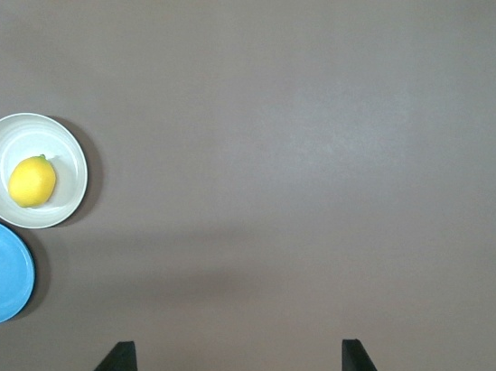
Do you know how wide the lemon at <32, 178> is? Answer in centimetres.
8.0 cm
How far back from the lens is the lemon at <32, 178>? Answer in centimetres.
56.4 cm
